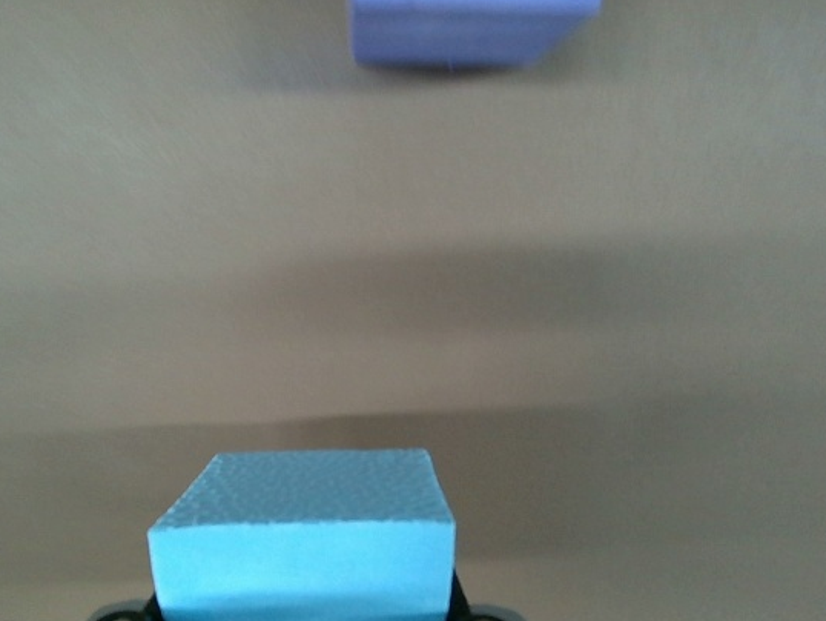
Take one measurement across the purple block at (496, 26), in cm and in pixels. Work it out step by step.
True size ≈ 5.9 cm
Edges: (350, 26), (578, 26)
Apparent size = 578 − 350 = 228 px
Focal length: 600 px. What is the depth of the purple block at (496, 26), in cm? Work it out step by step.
Depth = focal length × true size ÷ apparent size = 600 × 5.9 ÷ 228 = 15.5 cm
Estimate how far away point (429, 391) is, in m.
0.22
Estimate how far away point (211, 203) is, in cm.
20.6
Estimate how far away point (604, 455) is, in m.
0.23
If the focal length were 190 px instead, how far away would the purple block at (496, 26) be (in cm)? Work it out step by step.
Depth = focal length × true size ÷ apparent size = 190 × 5.9 ÷ 228 = 4.9 cm
